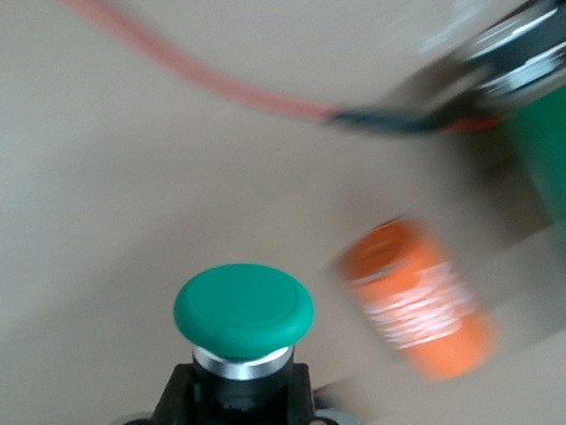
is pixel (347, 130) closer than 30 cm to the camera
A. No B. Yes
B. Yes
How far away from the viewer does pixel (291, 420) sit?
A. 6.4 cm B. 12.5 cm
B. 12.5 cm
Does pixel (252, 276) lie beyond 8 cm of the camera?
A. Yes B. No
A. Yes
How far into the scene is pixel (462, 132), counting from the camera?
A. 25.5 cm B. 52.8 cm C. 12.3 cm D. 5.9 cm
A. 25.5 cm
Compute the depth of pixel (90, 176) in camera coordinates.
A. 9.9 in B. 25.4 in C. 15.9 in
A. 9.9 in
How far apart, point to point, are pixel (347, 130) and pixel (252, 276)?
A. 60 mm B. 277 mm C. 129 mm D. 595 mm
C. 129 mm
